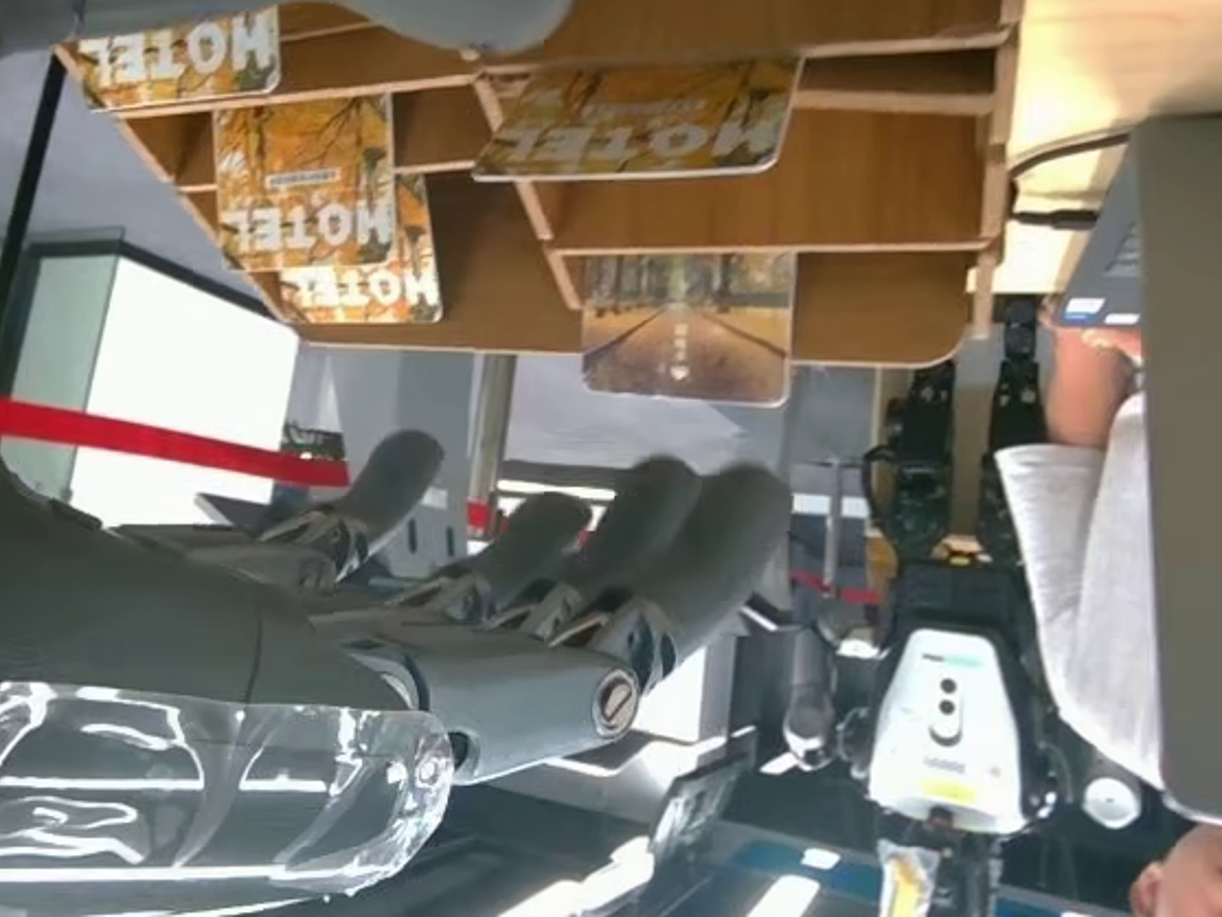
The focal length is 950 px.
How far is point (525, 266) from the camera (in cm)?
26.5
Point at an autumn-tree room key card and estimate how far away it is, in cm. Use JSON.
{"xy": [687, 314], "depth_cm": 23.7}
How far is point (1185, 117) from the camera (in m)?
0.35
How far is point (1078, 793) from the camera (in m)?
1.90
